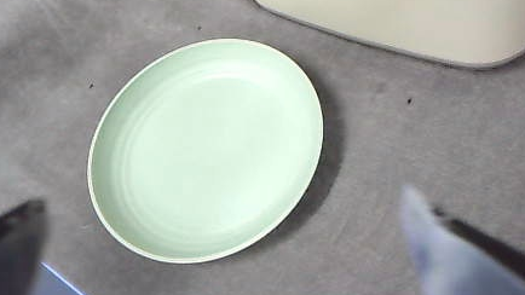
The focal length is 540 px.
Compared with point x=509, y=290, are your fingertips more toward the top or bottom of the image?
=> top
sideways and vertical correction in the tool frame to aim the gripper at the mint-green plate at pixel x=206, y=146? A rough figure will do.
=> 2 cm left / 12 cm down
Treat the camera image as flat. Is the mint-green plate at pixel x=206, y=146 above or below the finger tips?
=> above
